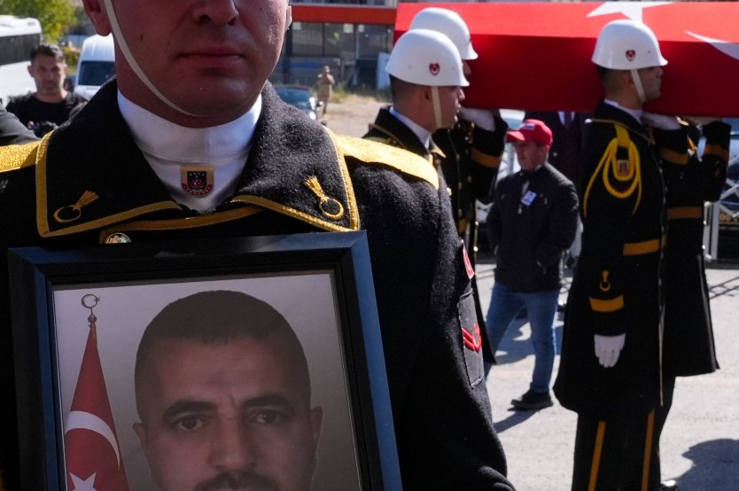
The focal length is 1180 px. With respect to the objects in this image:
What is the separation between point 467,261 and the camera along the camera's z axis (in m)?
1.75

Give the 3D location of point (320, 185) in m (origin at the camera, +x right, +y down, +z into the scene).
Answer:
(-0.06, -0.08, 1.53)

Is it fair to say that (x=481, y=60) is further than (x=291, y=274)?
Yes

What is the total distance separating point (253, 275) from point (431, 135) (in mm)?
4120

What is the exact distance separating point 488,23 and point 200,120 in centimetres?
425

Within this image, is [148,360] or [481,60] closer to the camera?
[148,360]

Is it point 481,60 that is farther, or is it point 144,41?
point 481,60

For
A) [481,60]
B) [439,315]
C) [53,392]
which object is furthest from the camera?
[481,60]

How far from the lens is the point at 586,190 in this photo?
517 cm

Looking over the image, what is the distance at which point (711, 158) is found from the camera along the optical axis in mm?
5808

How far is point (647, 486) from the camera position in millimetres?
5762

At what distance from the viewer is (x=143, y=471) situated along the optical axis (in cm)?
129

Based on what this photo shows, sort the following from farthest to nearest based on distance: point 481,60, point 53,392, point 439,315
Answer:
point 481,60
point 439,315
point 53,392

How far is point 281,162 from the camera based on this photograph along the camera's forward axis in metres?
1.52

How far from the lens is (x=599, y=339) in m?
5.10

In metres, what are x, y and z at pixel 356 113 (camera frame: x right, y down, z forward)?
(-0.41, -4.27, 37.92)

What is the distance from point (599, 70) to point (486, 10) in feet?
2.45

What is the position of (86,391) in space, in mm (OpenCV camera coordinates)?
(-300, 154, 1286)

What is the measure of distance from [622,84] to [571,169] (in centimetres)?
471

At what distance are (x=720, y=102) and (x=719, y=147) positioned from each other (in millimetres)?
634

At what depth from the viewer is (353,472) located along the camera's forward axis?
4.35 feet

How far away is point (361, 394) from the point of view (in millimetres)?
1336

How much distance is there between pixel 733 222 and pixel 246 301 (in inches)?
480
